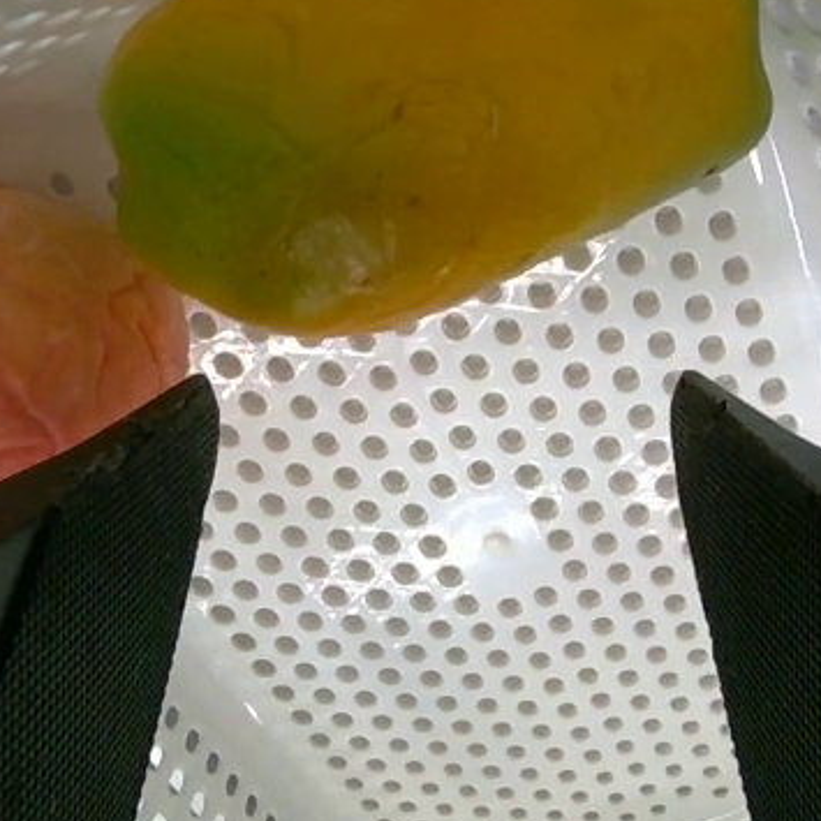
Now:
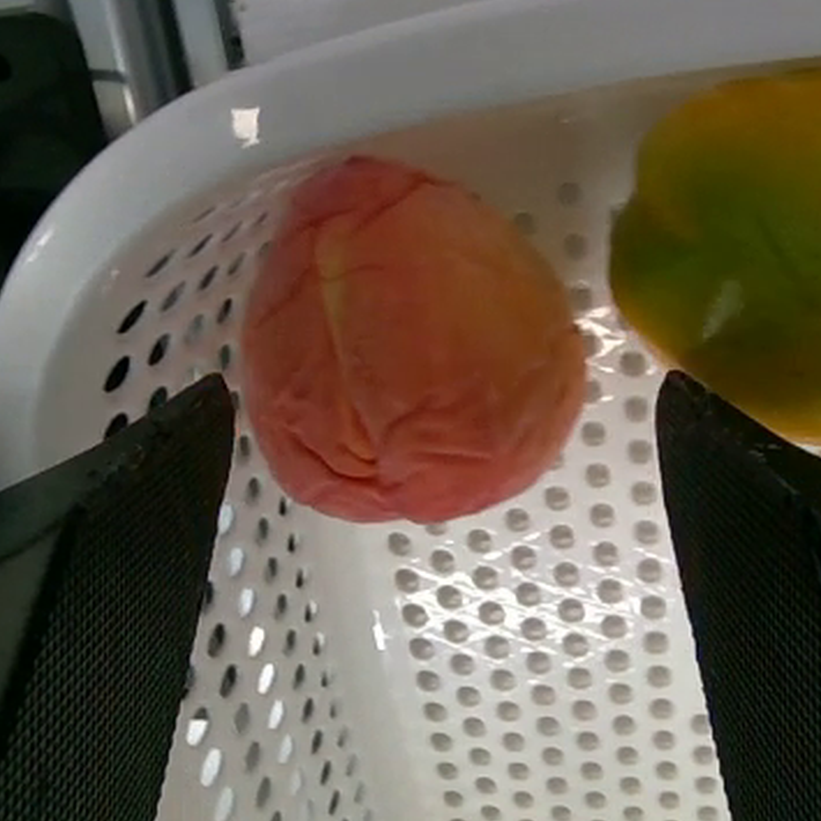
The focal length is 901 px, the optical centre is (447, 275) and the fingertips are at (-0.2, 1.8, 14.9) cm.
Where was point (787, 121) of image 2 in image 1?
[168, 25]
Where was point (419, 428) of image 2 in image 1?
out of view
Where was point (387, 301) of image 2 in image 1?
out of view
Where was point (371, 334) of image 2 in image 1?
out of view
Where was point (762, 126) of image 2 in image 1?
[150, 37]
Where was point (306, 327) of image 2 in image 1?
out of view
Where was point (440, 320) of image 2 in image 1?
out of view
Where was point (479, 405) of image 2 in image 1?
[4, 396]
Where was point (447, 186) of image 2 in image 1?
out of view
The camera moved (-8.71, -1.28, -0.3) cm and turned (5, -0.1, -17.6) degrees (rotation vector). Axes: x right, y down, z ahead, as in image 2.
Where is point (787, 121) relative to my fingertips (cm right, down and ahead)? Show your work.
Same point in image 1: (168, 25)
Lens distortion: small
Without the rotation = (168, 25) rotated by (-5, 0.1, 17.6) degrees = (251, 37)
Shift in x = 251 - 787 = -536 px
Pixels from centre = 251 - 447 = -196 px
Depth = (focal length × move right - pixels from centre × move ahead) / shift = (901 × (-8.71) - (-196) × (-0.3)) / (-536) = (-7847.71 - 58.8) / (-536) = -7906.51 / (-536) = 14.8 cm
Right of the camera = (x - centre x) × depth / focal length = (787 - 447) × 14.8 / 901 = 5.6 cm
Down from the camera = (y - centre y) × depth / focal length = (121 - 275) × 14.8 / 901 = -2.5 cm
From the fingertips = (right, down, depth) - fingertips = (5.6, -2.5, 14.8) - (-0.2, 1.8, 14.9) = (5.8, -4.3, -0.1) cm
Between the fingers? no
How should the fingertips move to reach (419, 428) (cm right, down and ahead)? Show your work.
Same point in image 1: out of view, so can't triangulate
Estimated depth ≈ 15.5 cm
Right of the camera = (x - centre x) × depth / focal length = (419 - 447) × 15.5 / 901 = -0.5 cm
Down from the camera = (y - centre y) × depth / focal length = (428 - 275) × 15.5 / 901 = 2.6 cm
From the fingertips = (right, down, depth) - fingertips = (-0.5, 2.6, 15.5) - (-0.2, 1.8, 14.9) = (-0.3, 0.8, 0.6) cm
Between the fingers? yes
